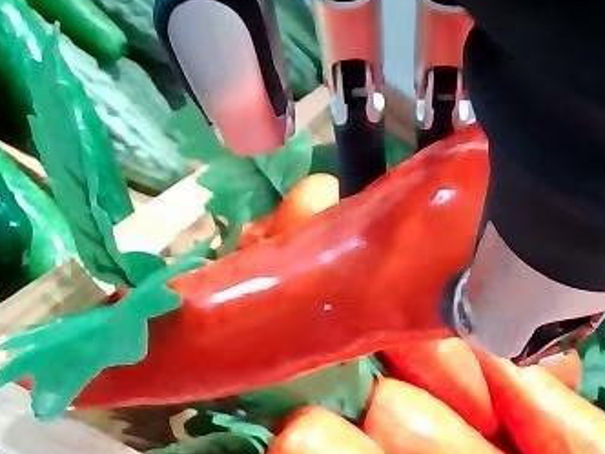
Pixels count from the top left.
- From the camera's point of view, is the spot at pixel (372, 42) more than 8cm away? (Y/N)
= Y
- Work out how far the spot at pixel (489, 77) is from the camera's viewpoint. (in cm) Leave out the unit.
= 6.6
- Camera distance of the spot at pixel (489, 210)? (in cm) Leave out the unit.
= 8.0
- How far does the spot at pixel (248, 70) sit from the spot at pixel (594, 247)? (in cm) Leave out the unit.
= 7.8
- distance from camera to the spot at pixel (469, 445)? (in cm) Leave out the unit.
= 22.4
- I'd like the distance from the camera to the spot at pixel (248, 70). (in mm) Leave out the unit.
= 118
